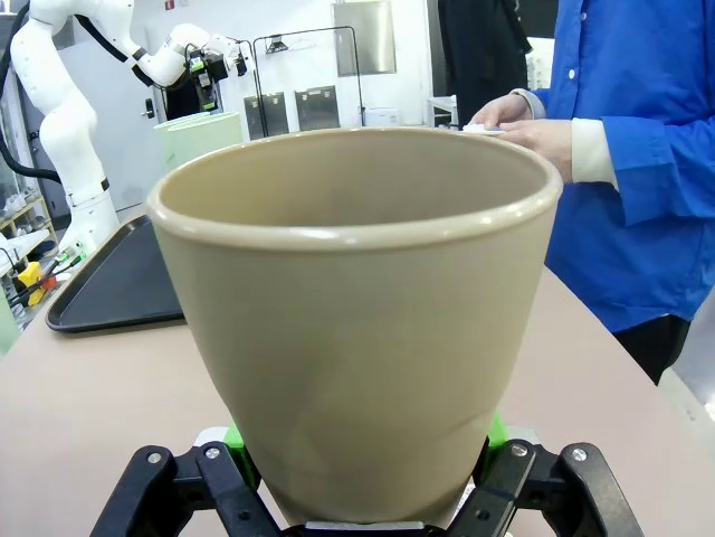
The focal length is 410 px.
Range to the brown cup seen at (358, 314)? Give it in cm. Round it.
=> 6 centimeters.
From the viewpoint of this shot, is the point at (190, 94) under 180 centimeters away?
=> No.
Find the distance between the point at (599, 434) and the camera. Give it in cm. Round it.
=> 20 centimeters.
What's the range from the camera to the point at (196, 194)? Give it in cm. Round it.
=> 9 centimeters.
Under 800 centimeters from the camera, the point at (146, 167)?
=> Yes.
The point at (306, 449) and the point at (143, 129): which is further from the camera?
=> The point at (143, 129).
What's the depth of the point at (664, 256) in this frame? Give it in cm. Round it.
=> 41 centimeters.
